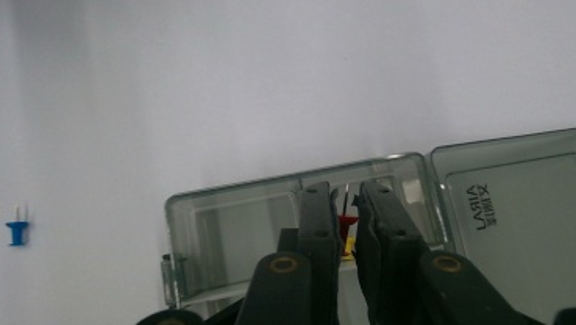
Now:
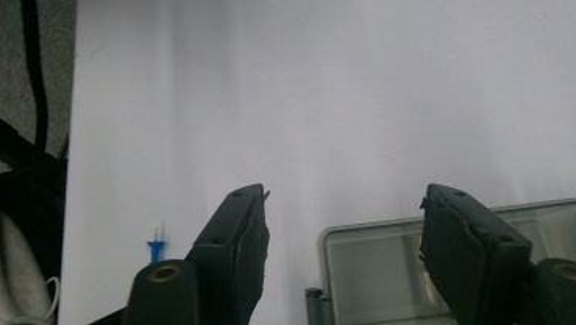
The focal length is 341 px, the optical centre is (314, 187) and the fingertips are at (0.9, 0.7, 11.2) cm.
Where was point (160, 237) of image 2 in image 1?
[23, 218]
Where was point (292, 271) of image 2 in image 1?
[159, 236]
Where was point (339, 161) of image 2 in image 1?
[202, 129]
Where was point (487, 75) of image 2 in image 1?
[350, 42]
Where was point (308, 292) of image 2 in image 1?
[163, 258]
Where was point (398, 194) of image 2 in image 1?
[263, 157]
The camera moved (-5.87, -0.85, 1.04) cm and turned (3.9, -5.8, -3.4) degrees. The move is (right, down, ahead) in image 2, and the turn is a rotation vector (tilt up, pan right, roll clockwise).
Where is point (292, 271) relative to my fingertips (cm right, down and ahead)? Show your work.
In image 1: (159, 236)
Lens distortion: small
Without the rotation = (159, 236) rotated by (-3.9, 5.8, 3.4) degrees = (194, 249)
Parallax in x = 194 - 292 = -98 px
Pixels from centre = 194 - 314 = -120 px
Depth = (focal length * move right - pixels from centre * move ahead) / parallax = (341 * (-5.87) - (-120) * 1.04) / (-98) = (-2001.67 - (-124.8)) / (-98) = -1876.87 / (-98) = 19.2 cm
Right of the camera = (x - centre x) * depth / focal length = (292 - 314) * 19.2 / 341 = -1.2 cm
Down from the camera = (y - centre y) * depth / focal length = (271 - 187) * 19.2 / 341 = 4.7 cm
Offset = (right, down, depth) - fingertips = (-1.2, 4.7, 19.2) - (0.9, 0.7, 11.2) = (-2.1, 4.0, 8.0) cm
If I closed now, would that point be between the fingertips? no
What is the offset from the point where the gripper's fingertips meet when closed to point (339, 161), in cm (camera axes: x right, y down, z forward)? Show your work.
In image 1: (202, 129)
Lens distortion: small
Without the rotation = (202, 129) rotated by (-3.9, 5.8, 3.4) degrees = (243, 149)
Parallax in x = 243 - 339 = -96 px
Pixels from centre = 243 - 314 = -71 px
Depth = (focal length * move right - pixels from centre * move ahead) / parallax = (341 * (-5.87) - (-71) * 1.04) / (-96) = (-2001.67 - (-73.84)) / (-96) = -1927.83 / (-96) = 20.1 cm
Right of the camera = (x - centre x) * depth / focal length = (339 - 314) * 20.1 / 341 = 1.5 cm
Down from the camera = (y - centre y) * depth / focal length = (161 - 187) * 20.1 / 341 = -1.5 cm
Offset = (right, down, depth) - fingertips = (1.5, -1.5, 20.1) - (0.9, 0.7, 11.2) = (0.6, -2.2, 8.9) cm
If I closed now, would that point be between the fingertips? no
